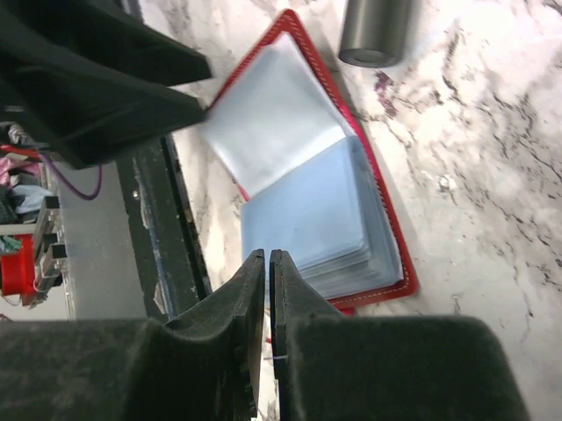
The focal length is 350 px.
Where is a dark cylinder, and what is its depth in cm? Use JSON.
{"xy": [375, 25], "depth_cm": 14.6}
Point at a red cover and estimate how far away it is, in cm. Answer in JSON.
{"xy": [287, 24], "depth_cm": 17.7}
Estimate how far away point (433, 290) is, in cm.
15.6
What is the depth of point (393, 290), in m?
0.163
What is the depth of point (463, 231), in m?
0.146
